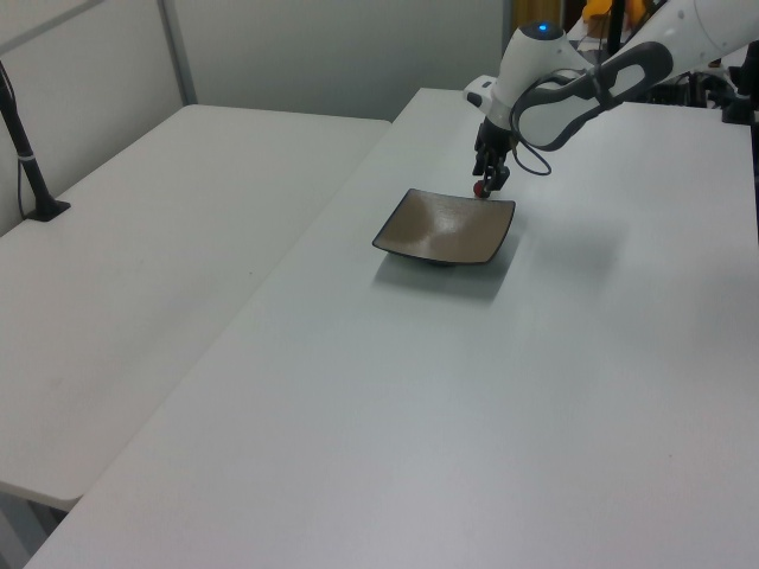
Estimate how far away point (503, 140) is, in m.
1.303
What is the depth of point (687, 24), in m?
0.974
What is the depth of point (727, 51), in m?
0.979
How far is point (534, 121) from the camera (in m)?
1.122
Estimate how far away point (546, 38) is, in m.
1.144
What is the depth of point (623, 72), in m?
1.024
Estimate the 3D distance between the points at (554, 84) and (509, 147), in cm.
20.1
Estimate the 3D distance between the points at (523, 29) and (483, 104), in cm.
15.5
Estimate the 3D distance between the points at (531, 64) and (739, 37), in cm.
31.6
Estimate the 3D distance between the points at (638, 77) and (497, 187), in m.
0.395
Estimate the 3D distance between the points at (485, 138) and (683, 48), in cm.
40.3
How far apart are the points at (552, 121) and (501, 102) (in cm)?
15.8
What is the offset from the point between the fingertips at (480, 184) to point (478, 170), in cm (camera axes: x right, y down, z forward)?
-0.4, -3.0, 0.9
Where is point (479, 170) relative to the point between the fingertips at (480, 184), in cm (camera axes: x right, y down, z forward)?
-0.1, -3.0, 0.9
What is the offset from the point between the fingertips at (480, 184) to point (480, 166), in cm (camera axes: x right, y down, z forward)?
0.0, -3.6, 0.1
